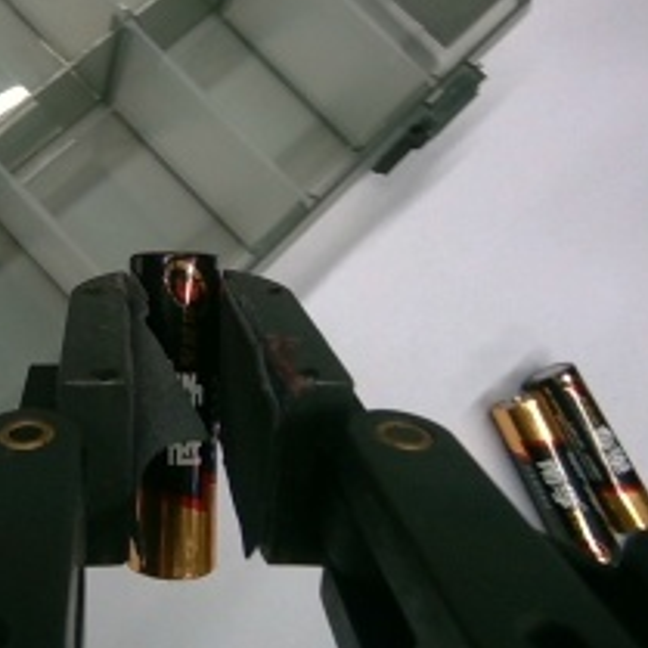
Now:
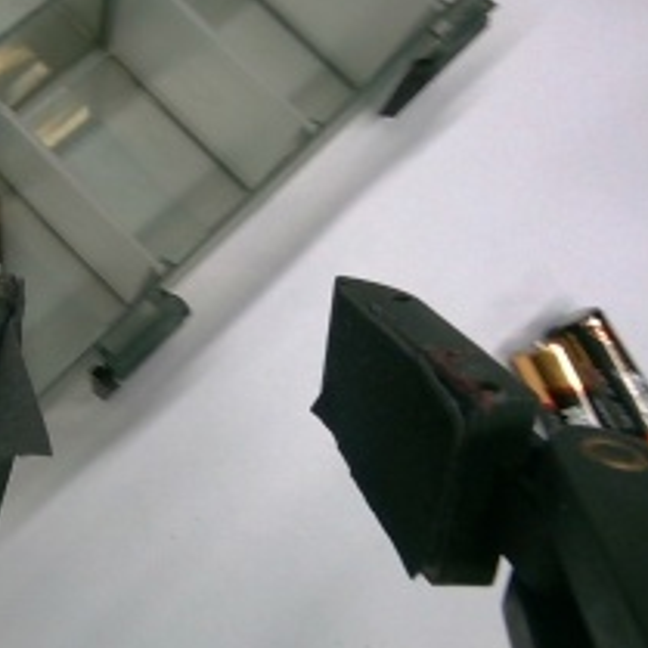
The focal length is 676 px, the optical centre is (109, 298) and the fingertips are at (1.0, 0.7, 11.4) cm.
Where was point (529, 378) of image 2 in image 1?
[506, 430]
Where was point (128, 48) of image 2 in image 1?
[131, 105]
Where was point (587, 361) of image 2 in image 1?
[560, 414]
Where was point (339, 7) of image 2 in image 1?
[335, 70]
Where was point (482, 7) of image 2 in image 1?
[472, 79]
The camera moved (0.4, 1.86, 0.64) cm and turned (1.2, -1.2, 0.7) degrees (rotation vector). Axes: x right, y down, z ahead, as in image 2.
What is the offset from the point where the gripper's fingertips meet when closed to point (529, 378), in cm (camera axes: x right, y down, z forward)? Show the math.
Match in image 1: (506, 430)
Lens distortion: small
Corrected for the turn = (506, 430) rotated by (-1.2, 1.2, -0.7) degrees = (529, 442)
Shift in y = 442 − 378 = 64 px
Pixels from centre = 442 − 298 = 144 px
Depth = (focal length × move down − pixels from centre × move ahead) ÷ shift = (676 × 1.86 − 144 × 0.64) ÷ 64 = (1257.36 − 92.16) ÷ 64 = 1165.2 ÷ 64 = 18.2 cm
Right of the camera = (x − centre x) × depth ÷ focal length = (529 − 109) × 18.2 ÷ 676 = 11.3 cm
Down from the camera = (y − centre y) × depth ÷ focal length = (378 − 298) × 18.2 ÷ 676 = 2.2 cm
From the fingertips = (right, down, depth) − fingertips = (11.3, 2.2, 18.2) − (1.0, 0.7, 11.4) = (10.3, 1.5, 6.8) cm
Between the fingers? no
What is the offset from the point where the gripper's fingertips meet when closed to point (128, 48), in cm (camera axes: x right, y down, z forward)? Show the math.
Match in image 1: (131, 105)
Lens distortion: small
Corrected for the turn = (131, 105) rotated by (-1.2, 1.2, -0.7) degrees = (143, 120)
Shift in y = 120 − 48 = 72 px
Pixels from centre = 120 − 298 = -178 px
Depth = (focal length × move down − pixels from centre × move ahead) ÷ shift = (676 × 1.86 − (-178) × 0.64) ÷ 72 = (1257.36 − (-113.92)) ÷ 72 = 1371.28 ÷ 72 = 19.0 cm
Right of the camera = (x − centre x) × depth ÷ focal length = (128 − 109) × 19.0 ÷ 676 = 0.5 cm
Down from the camera = (y − centre y) × depth ÷ focal length = (48 − 298) × 19.0 ÷ 676 = -7.0 cm
From the fingertips = (right, down, depth) − fingertips = (0.5, -7.0, 19.0) − (1.0, 0.7, 11.4) = (-0.5, -7.7, 7.6) cm
Between the fingers? no
